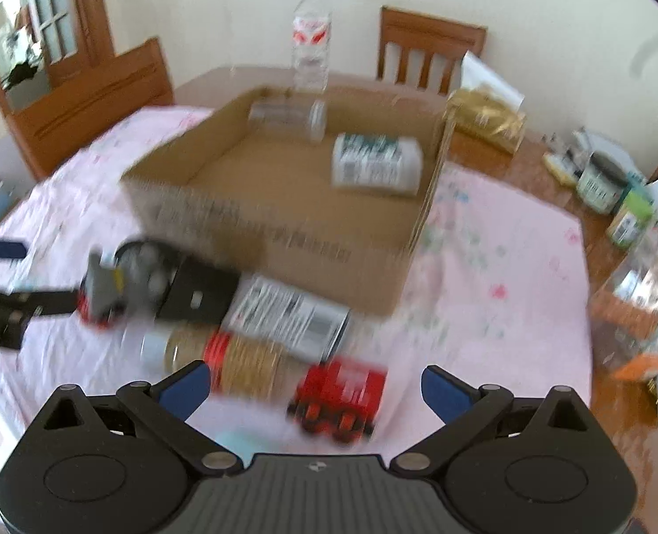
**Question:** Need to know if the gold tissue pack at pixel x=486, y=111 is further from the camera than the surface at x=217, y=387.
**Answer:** yes

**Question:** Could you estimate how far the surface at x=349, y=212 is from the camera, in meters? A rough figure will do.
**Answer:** Estimated at 0.30 m.

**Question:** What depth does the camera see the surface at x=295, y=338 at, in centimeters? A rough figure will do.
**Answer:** About 23 cm from the camera.

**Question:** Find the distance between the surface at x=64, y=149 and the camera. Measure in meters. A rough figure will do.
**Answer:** About 0.47 m from the camera.

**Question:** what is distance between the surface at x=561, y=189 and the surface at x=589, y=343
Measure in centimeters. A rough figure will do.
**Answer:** Somewhere around 28 cm.

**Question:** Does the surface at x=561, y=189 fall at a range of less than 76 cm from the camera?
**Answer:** yes

